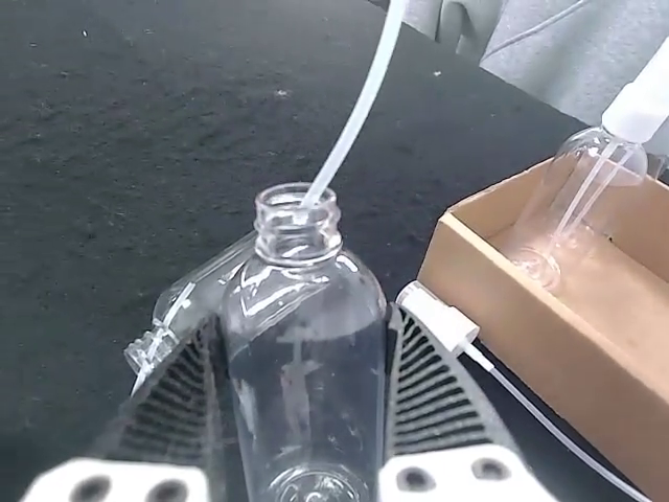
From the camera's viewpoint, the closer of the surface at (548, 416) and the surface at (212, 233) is the surface at (548, 416).
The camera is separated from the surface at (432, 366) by 105 millimetres.
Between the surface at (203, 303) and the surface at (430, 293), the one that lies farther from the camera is the surface at (430, 293).
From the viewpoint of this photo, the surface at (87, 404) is 210 millimetres away.
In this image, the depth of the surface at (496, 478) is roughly 76 millimetres.
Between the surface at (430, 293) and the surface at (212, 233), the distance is 134 millimetres.
